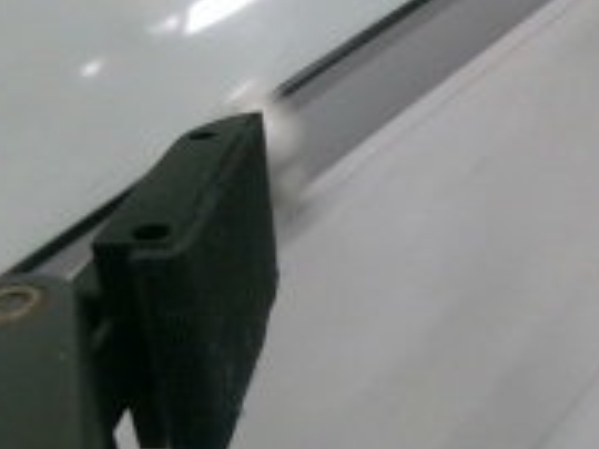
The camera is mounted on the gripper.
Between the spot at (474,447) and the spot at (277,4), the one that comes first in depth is the spot at (474,447).
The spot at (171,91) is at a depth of 19.3 centimetres.
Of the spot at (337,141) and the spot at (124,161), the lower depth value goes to the spot at (124,161).
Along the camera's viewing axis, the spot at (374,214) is 21.0 centimetres out.
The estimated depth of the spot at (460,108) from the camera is 23.1 centimetres.
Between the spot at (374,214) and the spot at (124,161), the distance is 6.8 centimetres.
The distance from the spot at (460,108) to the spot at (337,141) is 4.2 centimetres.
